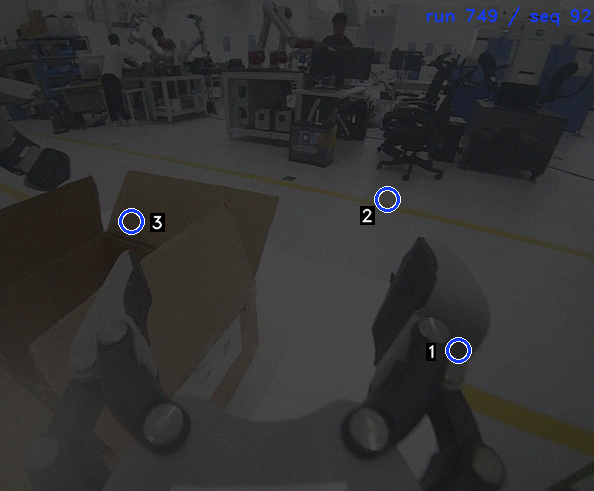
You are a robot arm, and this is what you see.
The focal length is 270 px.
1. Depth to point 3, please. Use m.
Point 3 sits about 0.446 m away.
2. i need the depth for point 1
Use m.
The camera is 0.081 m from point 1.
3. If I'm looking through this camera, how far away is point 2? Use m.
About 2.251 m from the camera.
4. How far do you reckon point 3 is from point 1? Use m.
Around 0.504 m.
